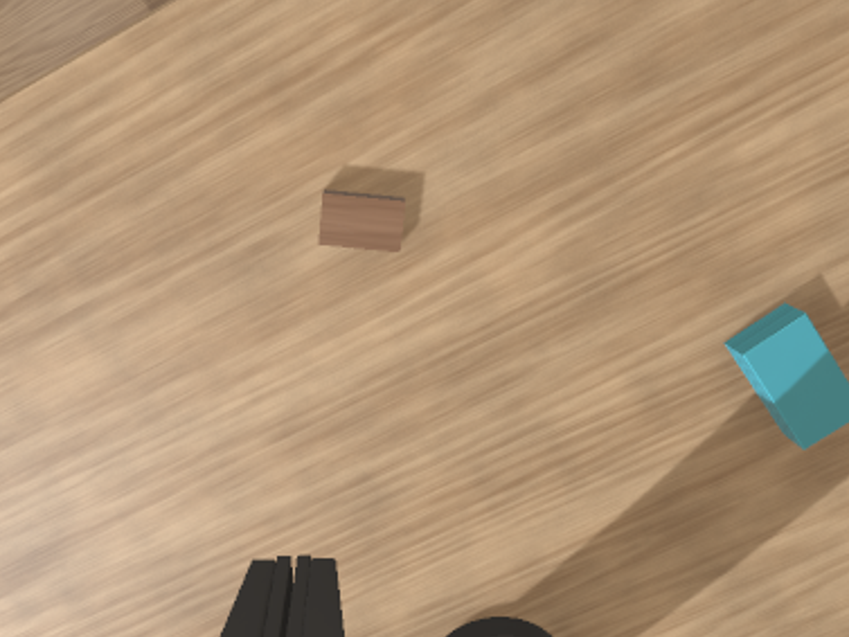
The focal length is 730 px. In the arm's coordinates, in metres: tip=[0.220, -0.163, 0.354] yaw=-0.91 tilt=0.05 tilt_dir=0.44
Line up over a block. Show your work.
Block: pixel (361, 221)
Spot straight below the gripper: (341, 235)
Offset right in the picture ~ 0.010 m
Offset up in the picture ~ 0.006 m
Picture right, in the arm's axes = (cos(yaw), sin(yaw)) = (cos(-0.91), sin(-0.91)) = (0.614, -0.790)
Picture up, in the arm's axes = (-sin(yaw), cos(yaw)) = (0.790, 0.614)
Move = offset right * picture right + offset up * picture up = 0.010 * (0.614, -0.790) + 0.006 * (0.790, 0.614) = (0.011, -0.004) m
Goal = tip + move = (0.220, -0.163) + (0.011, -0.004) = (0.231, -0.167) m
Distance to move = sqrt(0.011**2 + (-0.004)**2) = 0.012 m
Lined up to begin with (within 0.02 m)? 0.012 < 0.02, so yes
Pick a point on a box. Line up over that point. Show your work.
Box: pixel (796, 374)
Spot straight below the gripper: (341, 235)
Offset right in the picture ~ 0.235 m
Offset up in the picture ~ -0.077 m
Picture right, in the arm's axes = (cos(yaw), sin(yaw)) = (cos(-0.91), sin(-0.91)) = (0.614, -0.790)
Picture up, in the arm's axes = (-sin(yaw), cos(yaw)) = (0.790, 0.614)
Move = offset right * picture right + offset up * picture up = 0.235 * (0.614, -0.790) + (-0.077) * (0.790, 0.614) = (0.083, -0.233) m
Goal = tip + move = (0.220, -0.163) + (0.083, -0.233) = (0.303, -0.396) m
Distance to move = sqrt(0.083**2 + (-0.233)**2) = 0.247 m
Lined up to begin with (within 0.02 m)? 0.247 >= 0.02, so no
